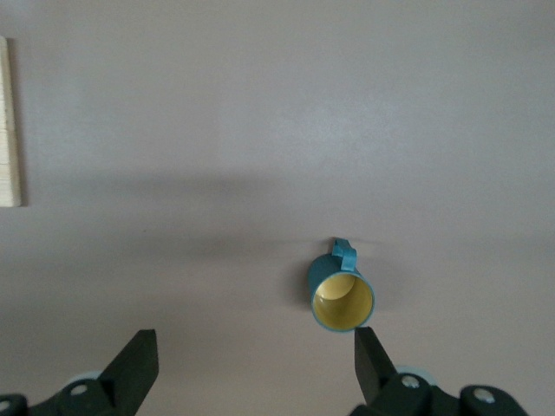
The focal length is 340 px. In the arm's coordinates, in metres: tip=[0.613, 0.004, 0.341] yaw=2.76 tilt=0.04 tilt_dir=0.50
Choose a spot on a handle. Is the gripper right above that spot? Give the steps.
Handle: pixel (342, 250)
Spot straight below the gripper: (276, 215)
Gap right in the image ≈ 0.086 m
Gap up in the image ≈ -0.034 m
Image right, in the arm's axes = (cos(yaw), sin(yaw)) = (cos(2.76), sin(2.76)) = (-0.928, 0.372)
Image up, in the arm's axes = (-sin(yaw), cos(yaw)) = (-0.372, -0.928)
Move = gap right × image right + gap up × image up = 0.086 × (-0.928, 0.372) + (-0.034) × (-0.372, -0.928) = (-0.067, 0.064) m
Target = tip + move = (0.613, 0.004) + (-0.067, 0.064) = (0.546, 0.068) m
Length of the move = √((-0.067)² + 0.064²) = 0.093 m
Lined up (within 0.02 m)? 0.093 ≥ 0.02, so no
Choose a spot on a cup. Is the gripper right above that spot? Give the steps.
Cup: pixel (342, 295)
Spot straight below the gripper: (276, 215)
Gap right in the image ≈ 0.098 m
Gap up in the image ≈ -0.123 m
Image right, in the arm's axes = (cos(yaw), sin(yaw)) = (cos(2.76), sin(2.76)) = (-0.928, 0.372)
Image up, in the arm's axes = (-sin(yaw), cos(yaw)) = (-0.372, -0.928)
Move = gap right × image right + gap up × image up = 0.098 × (-0.928, 0.372) + (-0.123) × (-0.372, -0.928) = (-0.045, 0.151) m
Target = tip + move = (0.613, 0.004) + (-0.045, 0.151) = (0.568, 0.155) m
Length of the move = √((-0.045)² + 0.151²) = 0.158 m
Lined up (within 0.02 m)? 0.158 ≥ 0.02, so no
